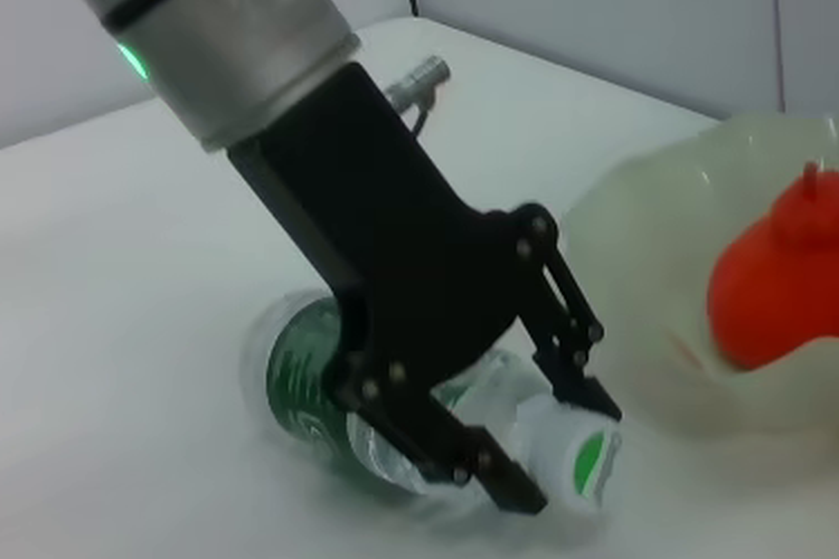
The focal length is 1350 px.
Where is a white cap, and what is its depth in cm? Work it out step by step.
Location: (573, 443)
Edge pixels: (517, 439), (610, 470)
Apparent size = sqrt((610 - 517)**2 + (470 - 439)**2) = 98 px
Real size ~ 3.3 cm
Distance = focal length * real size / apparent size = 1350 * 3.3 / 98 = 45.5 cm
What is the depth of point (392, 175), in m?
0.389
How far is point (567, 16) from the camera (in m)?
0.877
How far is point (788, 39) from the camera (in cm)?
70.7
